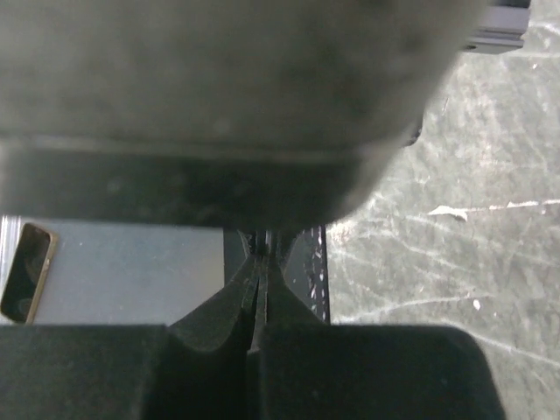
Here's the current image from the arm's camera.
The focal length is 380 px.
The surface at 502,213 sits 13.2 inches from the camera.
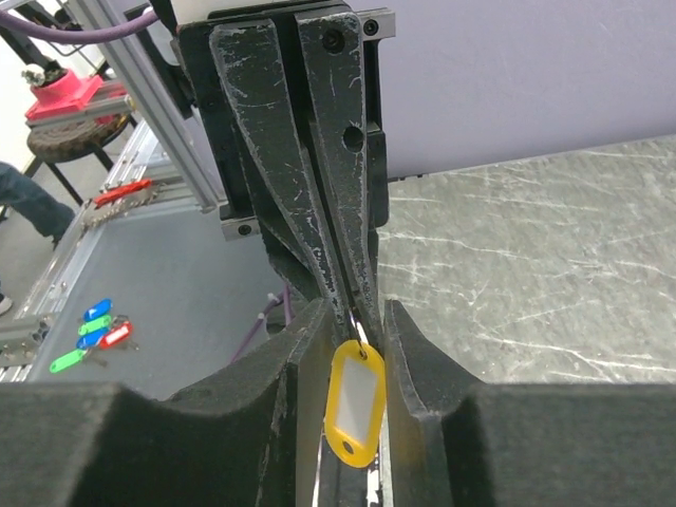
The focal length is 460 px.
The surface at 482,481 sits 1.2 inches from the camera.
